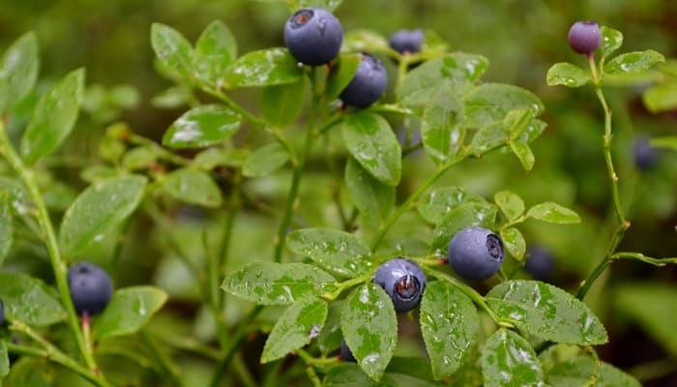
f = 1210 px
The distance separating the purple blueberry at (313, 36) and the spot at pixel (317, 48) is roughly 2 mm.
In camera coordinates, the green leaf at (546, 312) has a depth of 171 mm.
The distance separating the green leaf at (546, 312) and the spot at pixel (332, 329) is roughly 34 mm.
Along the camera's viewing axis, the spot at pixel (223, 57) is 212 mm out.
The segment joining the spot at pixel (485, 96) and the spot at pixel (223, 57) has a length of 46 mm.
